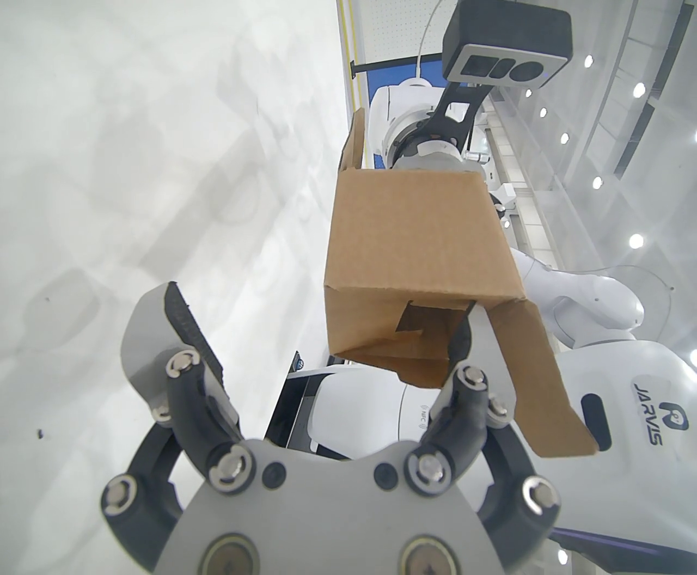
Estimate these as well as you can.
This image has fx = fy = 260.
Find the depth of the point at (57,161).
109 millimeters
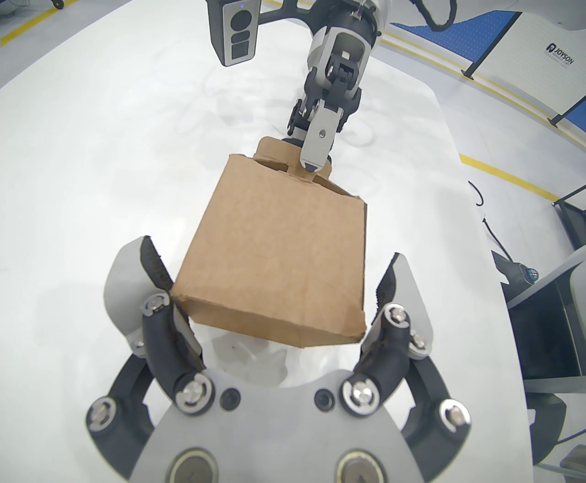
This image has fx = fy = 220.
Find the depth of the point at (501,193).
1408 millimeters
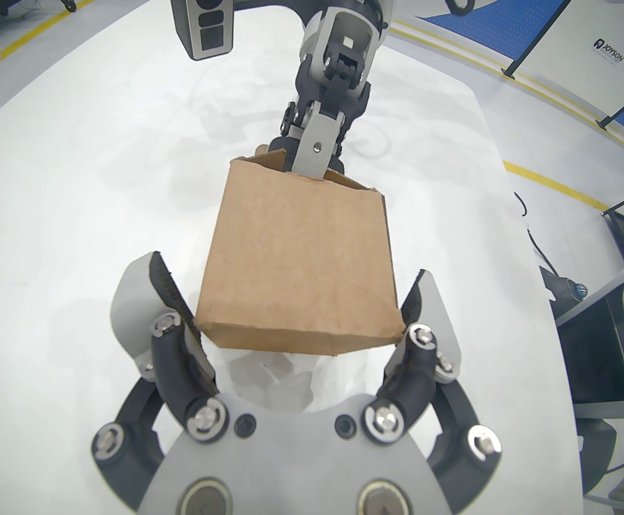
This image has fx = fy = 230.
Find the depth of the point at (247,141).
235 millimeters
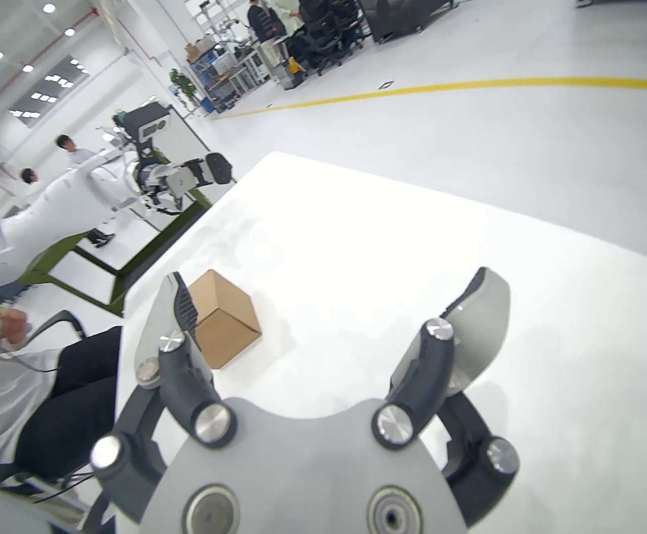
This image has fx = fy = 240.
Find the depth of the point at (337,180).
446 millimeters
